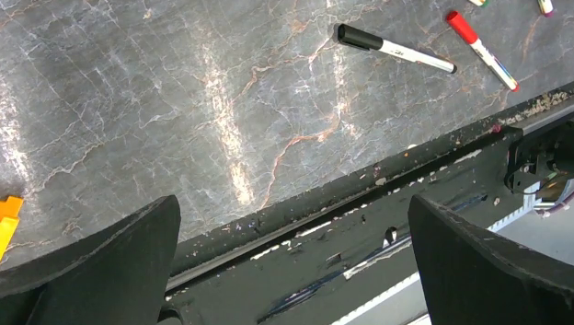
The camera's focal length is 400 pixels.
Question: Along the viewing direction, how far away is the surface at (119, 205)? A rough figure will do.
Answer: About 27 centimetres

Question: I need the depth offset of the surface at (540, 38) relative to the surface at (3, 73), please. A rough figure will do.
Answer: About 22 centimetres

Question: Please give distance of the surface at (119, 205) from the surface at (187, 154). A rough figure will do.
Answer: About 6 centimetres

Question: Farther one, the surface at (29, 0) or the surface at (187, 154)?
Answer: The surface at (187, 154)

Question: What is the depth value of the surface at (1, 235)? A rough figure will do.
Answer: About 22 centimetres

Question: Could you estimate how far the surface at (11, 162) is from the camera? A rough figure will do.
Answer: About 24 centimetres

Question: I need the actual distance from the surface at (11, 162) to the surface at (29, 0), not the on-screen one. A rough figure will do.
Answer: About 9 centimetres

